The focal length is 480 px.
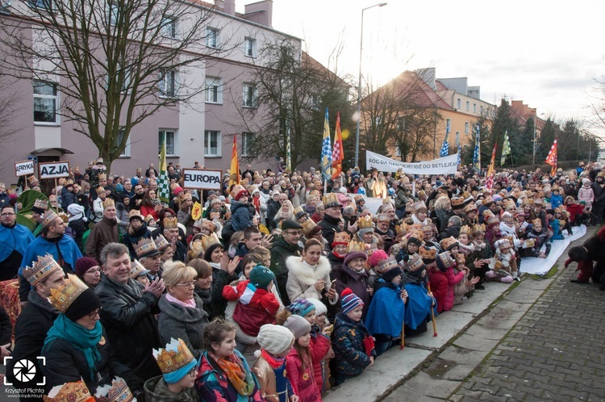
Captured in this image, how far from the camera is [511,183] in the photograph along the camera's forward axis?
71.6ft

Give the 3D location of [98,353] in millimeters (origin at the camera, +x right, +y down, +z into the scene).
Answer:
(-1419, 1065, 3314)

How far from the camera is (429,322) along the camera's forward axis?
730 cm

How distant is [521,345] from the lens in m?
6.56

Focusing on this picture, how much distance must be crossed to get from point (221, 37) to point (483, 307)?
88.2 ft

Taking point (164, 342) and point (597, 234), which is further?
point (597, 234)

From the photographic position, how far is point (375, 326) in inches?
239

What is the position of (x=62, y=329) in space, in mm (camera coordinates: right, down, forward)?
(-1557, 835, 3088)

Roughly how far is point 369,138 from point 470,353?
28969 millimetres

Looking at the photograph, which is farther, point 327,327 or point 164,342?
point 327,327

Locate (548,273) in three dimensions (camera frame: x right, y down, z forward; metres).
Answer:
(5.67, 1.67, 10.98)

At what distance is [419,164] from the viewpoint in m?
17.2

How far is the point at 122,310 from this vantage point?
146 inches

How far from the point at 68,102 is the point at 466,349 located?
20369mm

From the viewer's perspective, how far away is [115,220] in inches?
298

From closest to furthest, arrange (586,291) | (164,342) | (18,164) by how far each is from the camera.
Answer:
(164,342)
(586,291)
(18,164)

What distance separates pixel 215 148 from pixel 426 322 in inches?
1029

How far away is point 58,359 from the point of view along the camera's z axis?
118 inches

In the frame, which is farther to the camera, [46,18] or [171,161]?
[171,161]

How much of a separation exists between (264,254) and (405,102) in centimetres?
2995

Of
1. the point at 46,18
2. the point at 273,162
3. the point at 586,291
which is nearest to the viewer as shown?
the point at 586,291

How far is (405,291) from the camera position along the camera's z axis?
6156 mm

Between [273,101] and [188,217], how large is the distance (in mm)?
21411
